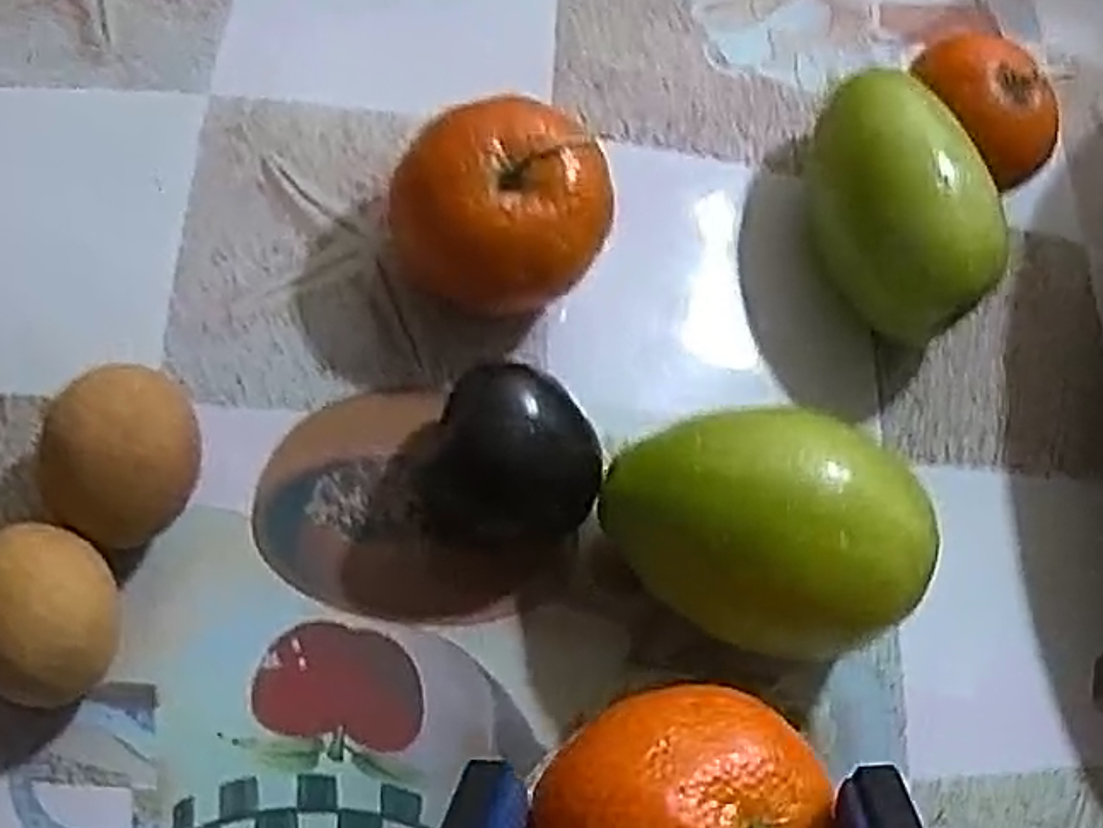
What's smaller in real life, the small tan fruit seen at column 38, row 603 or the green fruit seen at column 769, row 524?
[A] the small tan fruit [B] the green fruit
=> A
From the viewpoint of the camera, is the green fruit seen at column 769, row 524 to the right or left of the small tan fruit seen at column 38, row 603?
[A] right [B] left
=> A
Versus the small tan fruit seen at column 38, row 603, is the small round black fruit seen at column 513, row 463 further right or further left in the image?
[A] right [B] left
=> A
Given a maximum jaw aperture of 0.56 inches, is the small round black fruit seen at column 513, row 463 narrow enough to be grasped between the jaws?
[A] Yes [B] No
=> B
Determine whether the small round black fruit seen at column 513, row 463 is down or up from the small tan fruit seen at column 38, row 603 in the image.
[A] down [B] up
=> B
